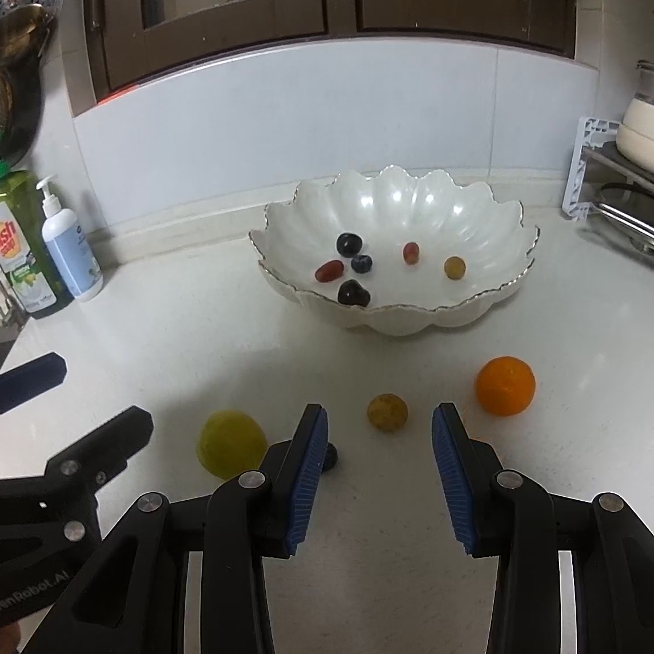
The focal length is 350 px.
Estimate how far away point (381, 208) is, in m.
0.439
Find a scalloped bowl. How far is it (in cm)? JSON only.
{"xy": [394, 244], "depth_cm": 41.3}
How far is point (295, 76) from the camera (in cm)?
34.6
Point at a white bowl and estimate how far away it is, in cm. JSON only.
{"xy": [495, 223], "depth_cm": 37.1}
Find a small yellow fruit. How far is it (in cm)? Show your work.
Pixel: (386, 411)
Opposite edges: (366, 413), (408, 413)
Span in pixels = 408 - 366 = 42 px
Physical span ≈ 2.9 cm
Depth = focal length * physical span / span in pixels = 350 * 2.9 / 42 = 24.2 cm
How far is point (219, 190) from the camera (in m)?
0.426
